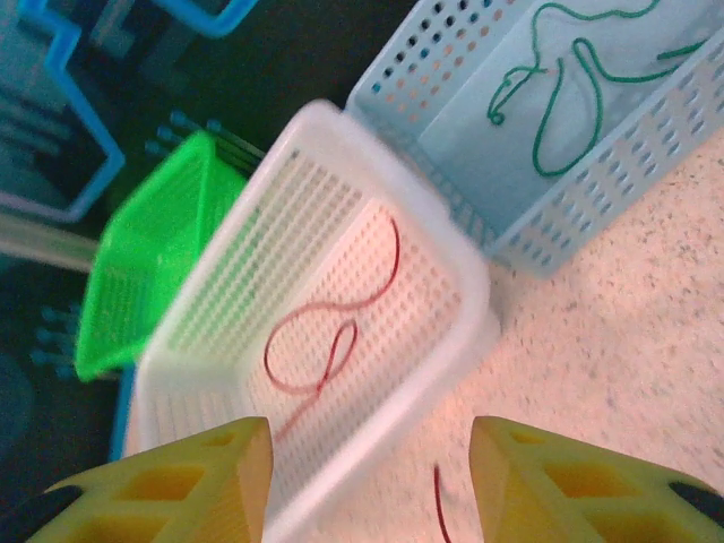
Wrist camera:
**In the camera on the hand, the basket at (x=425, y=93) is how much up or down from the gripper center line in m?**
Up 0.045 metres

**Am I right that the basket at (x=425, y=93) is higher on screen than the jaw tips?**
Yes

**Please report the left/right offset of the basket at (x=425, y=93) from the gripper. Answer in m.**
Right 0.051 metres

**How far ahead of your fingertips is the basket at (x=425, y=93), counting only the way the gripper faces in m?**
Around 0.349 metres

